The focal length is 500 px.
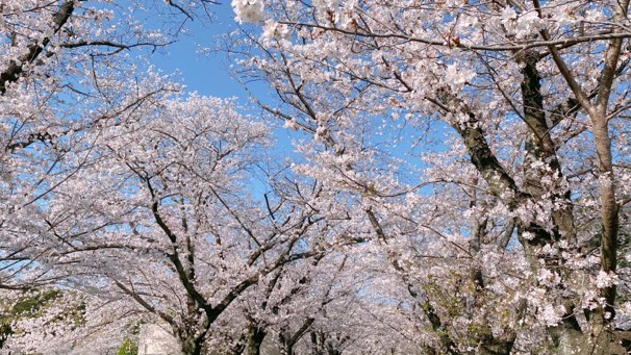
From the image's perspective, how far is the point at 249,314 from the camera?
40.6ft

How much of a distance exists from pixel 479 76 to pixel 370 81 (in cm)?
197

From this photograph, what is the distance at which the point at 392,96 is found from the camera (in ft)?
19.4

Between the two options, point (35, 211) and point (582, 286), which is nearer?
point (582, 286)

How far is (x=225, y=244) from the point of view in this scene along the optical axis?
12.5 metres

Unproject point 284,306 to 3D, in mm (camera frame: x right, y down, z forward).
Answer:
(-772, 3241, 12400)

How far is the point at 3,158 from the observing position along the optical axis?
4.97 m

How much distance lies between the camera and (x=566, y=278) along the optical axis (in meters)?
4.23

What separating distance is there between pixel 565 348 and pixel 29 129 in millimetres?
5919

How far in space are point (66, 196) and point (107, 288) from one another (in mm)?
4558

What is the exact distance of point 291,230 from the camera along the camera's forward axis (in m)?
10.7

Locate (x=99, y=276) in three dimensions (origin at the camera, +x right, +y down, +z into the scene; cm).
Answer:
(-346, 159, 789)

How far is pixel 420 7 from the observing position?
135 inches

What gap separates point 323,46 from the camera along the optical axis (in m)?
5.27

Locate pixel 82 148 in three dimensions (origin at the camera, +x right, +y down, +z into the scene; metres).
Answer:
(-2.84, -0.36, 6.03)

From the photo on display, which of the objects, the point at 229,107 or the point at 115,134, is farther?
the point at 229,107

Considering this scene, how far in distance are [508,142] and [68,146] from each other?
19.6ft

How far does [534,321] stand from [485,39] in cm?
278

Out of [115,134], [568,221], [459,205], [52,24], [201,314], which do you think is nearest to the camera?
[568,221]

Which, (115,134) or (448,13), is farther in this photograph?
(115,134)

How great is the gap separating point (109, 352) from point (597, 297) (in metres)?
30.1

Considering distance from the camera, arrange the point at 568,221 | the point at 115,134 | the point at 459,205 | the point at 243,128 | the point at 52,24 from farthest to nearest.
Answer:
the point at 243,128
the point at 459,205
the point at 115,134
the point at 52,24
the point at 568,221

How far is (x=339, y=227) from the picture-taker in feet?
34.8
